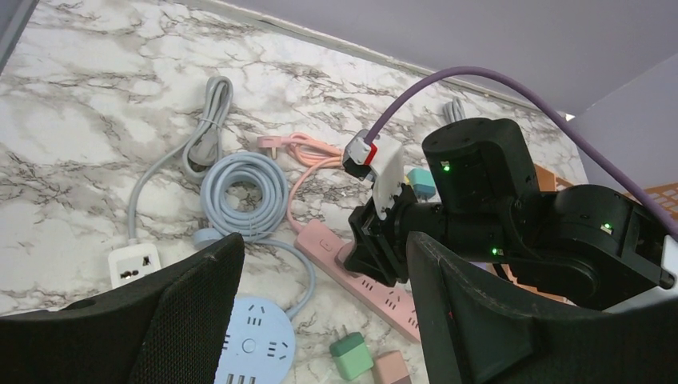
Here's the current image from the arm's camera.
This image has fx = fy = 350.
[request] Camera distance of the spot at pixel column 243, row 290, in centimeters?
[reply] 43.6 centimeters
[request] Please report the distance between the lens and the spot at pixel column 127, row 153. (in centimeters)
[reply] 44.6 centimeters
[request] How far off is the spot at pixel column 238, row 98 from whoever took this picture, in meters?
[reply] 0.544 meters
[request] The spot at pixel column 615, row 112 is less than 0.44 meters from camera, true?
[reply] no
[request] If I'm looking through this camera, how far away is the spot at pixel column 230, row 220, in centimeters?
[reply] 42.6 centimeters
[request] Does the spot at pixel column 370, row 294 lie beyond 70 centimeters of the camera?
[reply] no
